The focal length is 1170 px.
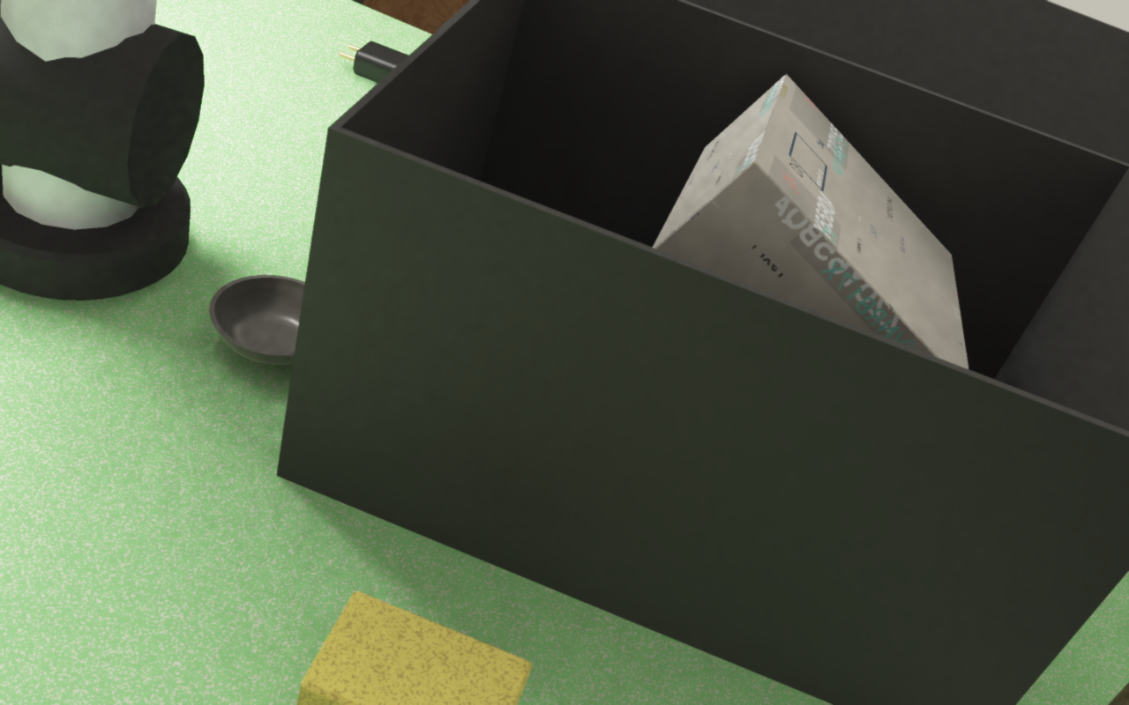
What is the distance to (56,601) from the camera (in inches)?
21.70

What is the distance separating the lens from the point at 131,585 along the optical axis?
56.8cm

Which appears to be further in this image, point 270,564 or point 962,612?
point 270,564

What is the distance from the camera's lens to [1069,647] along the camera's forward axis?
701 mm

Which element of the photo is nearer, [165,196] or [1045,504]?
[1045,504]

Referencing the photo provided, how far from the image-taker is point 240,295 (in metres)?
0.731

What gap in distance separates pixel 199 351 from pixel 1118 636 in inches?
23.08

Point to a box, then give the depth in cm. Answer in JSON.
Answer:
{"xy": [815, 226], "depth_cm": 55.9}

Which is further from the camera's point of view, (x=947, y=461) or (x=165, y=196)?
(x=165, y=196)

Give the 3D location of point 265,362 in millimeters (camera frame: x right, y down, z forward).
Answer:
(-178, 6, 696)

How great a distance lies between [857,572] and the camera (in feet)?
1.860

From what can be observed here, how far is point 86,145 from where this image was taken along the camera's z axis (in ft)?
2.140

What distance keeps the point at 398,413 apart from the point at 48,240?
0.859 ft

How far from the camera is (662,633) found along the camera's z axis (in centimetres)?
62.8

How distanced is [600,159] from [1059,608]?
16.70 inches

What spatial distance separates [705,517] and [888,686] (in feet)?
0.446

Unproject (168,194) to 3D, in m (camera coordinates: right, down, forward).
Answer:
(-0.257, -0.103, 0.760)

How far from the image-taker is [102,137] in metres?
0.649
